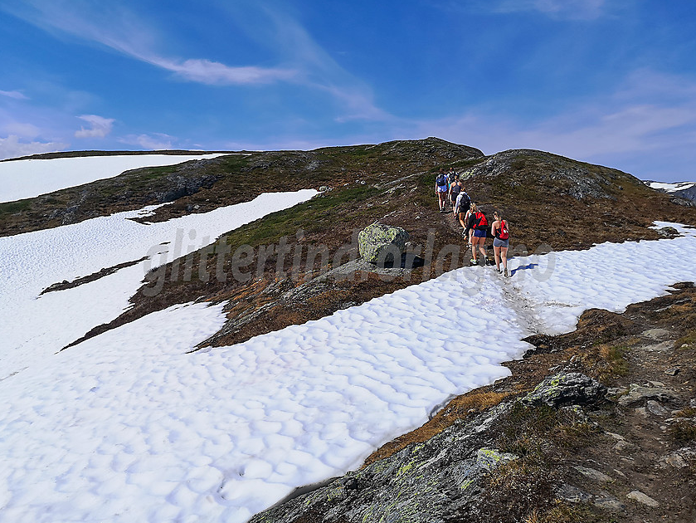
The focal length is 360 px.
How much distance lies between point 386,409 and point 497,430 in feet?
10.3

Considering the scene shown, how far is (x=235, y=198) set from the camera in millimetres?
56439

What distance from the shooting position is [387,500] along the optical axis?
469 cm

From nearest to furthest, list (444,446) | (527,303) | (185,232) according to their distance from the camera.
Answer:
1. (444,446)
2. (527,303)
3. (185,232)

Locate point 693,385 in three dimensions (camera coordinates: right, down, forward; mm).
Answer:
(5538, 1989, 5777)

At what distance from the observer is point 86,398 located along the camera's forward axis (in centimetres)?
1097

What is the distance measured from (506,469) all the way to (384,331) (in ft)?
24.7

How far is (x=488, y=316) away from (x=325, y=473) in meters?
7.95

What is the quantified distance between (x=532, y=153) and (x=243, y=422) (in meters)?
40.5

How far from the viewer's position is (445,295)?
45.7 feet

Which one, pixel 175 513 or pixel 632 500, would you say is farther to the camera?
pixel 175 513

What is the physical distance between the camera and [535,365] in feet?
28.5

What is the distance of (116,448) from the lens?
8.21m

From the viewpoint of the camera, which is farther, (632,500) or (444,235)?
(444,235)

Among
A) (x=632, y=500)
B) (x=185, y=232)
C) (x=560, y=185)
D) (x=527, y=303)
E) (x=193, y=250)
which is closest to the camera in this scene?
(x=632, y=500)

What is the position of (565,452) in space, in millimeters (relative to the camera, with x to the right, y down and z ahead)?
(2660, 2328, 4409)

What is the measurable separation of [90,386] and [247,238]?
23395 millimetres

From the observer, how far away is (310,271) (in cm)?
1940

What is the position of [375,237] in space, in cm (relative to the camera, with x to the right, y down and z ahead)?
(136, -120, 1778)

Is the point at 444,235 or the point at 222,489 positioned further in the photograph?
the point at 444,235

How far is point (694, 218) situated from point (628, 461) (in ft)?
96.9

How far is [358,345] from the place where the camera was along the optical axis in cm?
1103

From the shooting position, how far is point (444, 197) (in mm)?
26967
